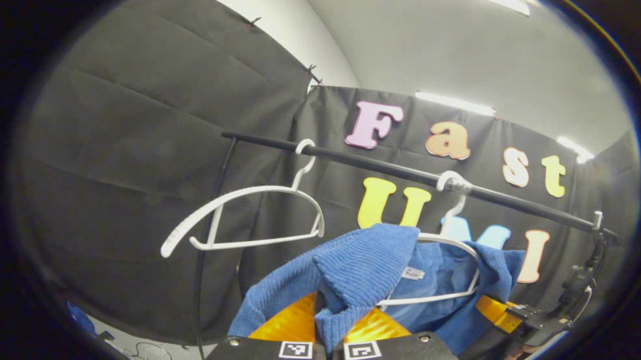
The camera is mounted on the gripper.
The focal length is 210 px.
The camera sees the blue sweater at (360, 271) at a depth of 0.129 m.
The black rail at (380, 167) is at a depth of 0.281 m.
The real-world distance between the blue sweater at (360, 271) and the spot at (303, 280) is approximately 0.068 m.
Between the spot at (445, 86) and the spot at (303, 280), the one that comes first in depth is the spot at (303, 280).
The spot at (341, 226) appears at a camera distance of 0.914 m.
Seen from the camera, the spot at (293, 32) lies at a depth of 1.331 m.
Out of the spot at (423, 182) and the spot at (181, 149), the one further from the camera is the spot at (181, 149).
